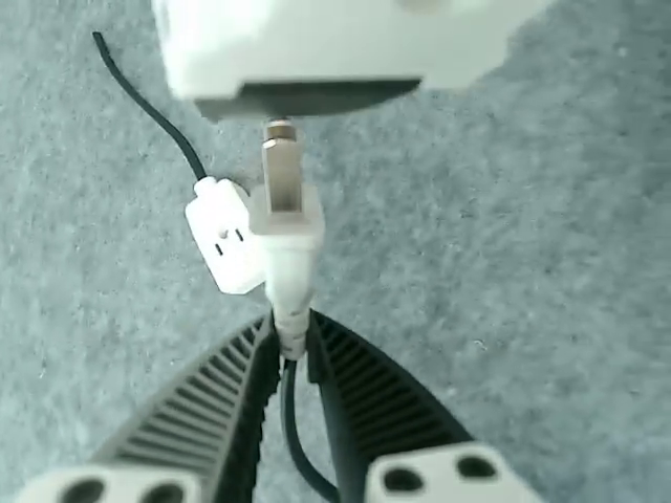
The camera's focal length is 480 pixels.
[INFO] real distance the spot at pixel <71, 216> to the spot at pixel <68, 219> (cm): 0.3
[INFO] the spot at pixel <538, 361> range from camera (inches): 7.4
